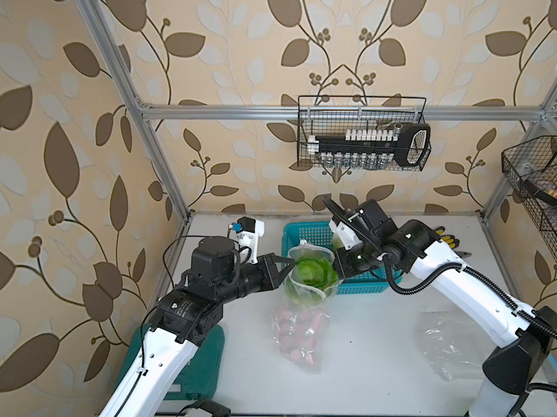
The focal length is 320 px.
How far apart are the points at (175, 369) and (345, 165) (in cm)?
67.0
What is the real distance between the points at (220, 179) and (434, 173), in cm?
76.4
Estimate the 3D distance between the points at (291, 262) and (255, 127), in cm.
53.9
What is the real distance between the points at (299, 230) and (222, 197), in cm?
35.7
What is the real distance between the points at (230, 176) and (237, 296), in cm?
68.7
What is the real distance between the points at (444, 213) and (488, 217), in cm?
16.3
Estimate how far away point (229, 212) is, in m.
1.27
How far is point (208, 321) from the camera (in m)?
0.48
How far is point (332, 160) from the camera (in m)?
0.89
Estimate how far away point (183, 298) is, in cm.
48.4
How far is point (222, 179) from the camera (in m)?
1.14
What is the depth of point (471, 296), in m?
0.48
